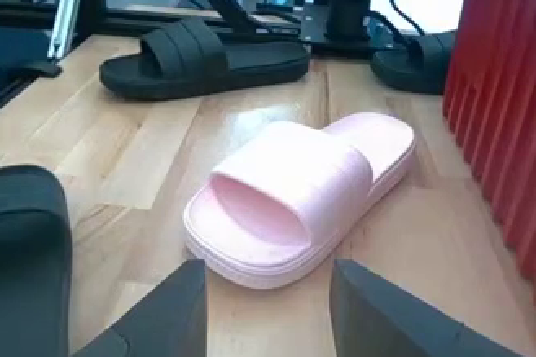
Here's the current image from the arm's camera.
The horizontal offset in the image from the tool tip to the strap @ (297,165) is 0.037 metres right.
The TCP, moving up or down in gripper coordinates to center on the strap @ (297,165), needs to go 0.055 metres down.
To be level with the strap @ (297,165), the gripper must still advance 0.238 metres.
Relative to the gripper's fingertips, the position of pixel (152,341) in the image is lower.
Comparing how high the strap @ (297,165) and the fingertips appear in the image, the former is higher.
